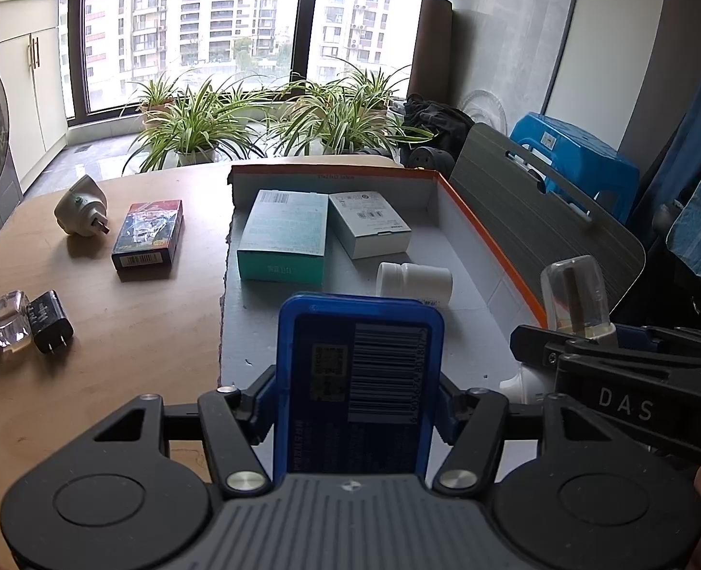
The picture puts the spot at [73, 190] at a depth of 28.8 centimeters.
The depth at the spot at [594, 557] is 3.3 centimeters.
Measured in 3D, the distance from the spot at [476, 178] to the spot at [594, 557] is 93.8 centimeters.
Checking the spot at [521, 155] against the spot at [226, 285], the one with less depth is the spot at [226, 285].
